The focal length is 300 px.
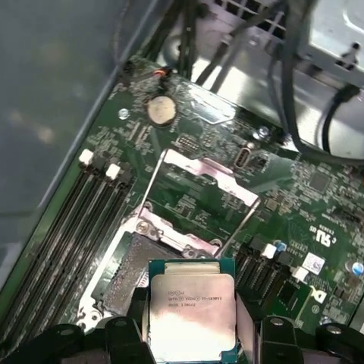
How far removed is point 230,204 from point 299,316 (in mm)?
91

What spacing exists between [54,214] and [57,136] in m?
0.060

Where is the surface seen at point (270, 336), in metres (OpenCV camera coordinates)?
(0.030, 0.053, 0.102)

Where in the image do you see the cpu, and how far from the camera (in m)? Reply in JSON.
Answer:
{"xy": [191, 311], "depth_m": 0.151}

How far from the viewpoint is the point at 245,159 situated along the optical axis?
0.205 meters

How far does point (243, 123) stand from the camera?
218 millimetres

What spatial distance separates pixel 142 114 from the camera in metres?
0.218

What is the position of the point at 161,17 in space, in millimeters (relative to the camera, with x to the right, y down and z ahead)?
(-16, -130, 237)

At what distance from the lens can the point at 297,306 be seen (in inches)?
7.15

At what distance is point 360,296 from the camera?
0.211 m

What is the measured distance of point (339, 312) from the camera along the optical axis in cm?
20.9

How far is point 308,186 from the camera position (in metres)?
0.215

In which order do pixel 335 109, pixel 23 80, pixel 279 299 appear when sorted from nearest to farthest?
pixel 23 80 → pixel 279 299 → pixel 335 109

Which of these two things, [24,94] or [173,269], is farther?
[173,269]

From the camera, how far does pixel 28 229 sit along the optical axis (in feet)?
0.674

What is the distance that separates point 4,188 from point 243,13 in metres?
0.200

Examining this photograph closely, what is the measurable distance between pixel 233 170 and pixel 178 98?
65 mm

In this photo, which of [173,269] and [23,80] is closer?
[23,80]
